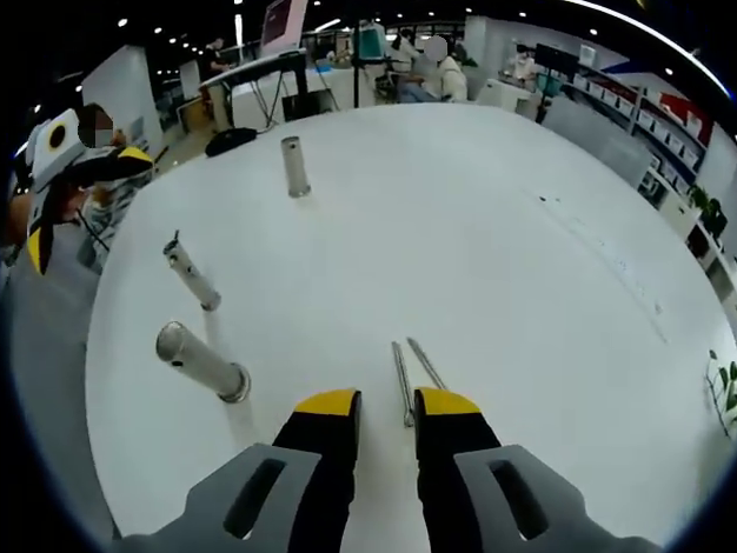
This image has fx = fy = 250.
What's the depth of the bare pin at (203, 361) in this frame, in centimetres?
9.1 centimetres
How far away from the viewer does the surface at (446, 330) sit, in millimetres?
152 millimetres
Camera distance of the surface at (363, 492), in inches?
3.6 inches
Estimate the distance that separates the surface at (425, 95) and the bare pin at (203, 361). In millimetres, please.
2211 millimetres
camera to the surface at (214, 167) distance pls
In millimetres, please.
337 millimetres
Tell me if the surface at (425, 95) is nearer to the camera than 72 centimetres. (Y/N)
N
